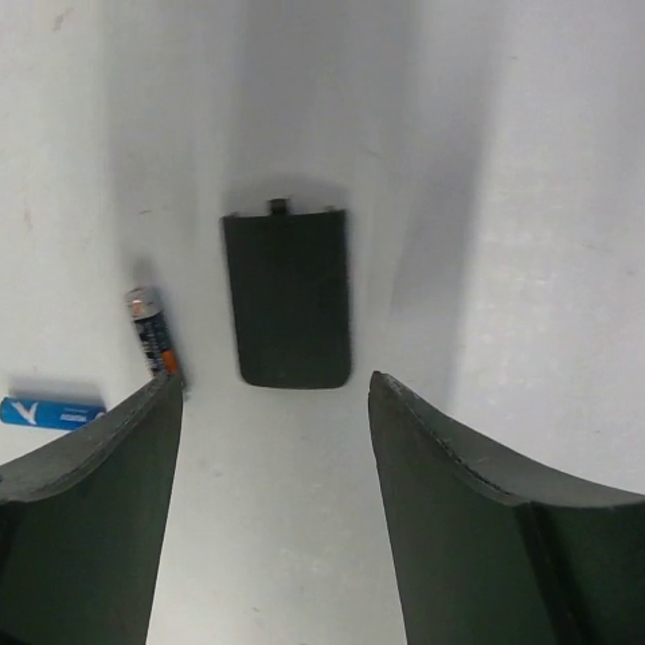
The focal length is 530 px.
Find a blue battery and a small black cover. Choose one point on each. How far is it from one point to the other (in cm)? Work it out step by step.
Blue battery: pixel (55, 415), depth ≈ 19.8 cm
Small black cover: pixel (286, 258), depth ≈ 16.0 cm
Offset in the image plane ≈ 10.2 cm
Depth offset = 19.8 − 16.0 = 3.8 cm
Straight-line distance = √(offset in the image plane² + depth offset²) = √(10.2² + 3.8²) = 10.9 cm
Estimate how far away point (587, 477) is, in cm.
16.2
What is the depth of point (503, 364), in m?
0.157
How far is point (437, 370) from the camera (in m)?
0.163
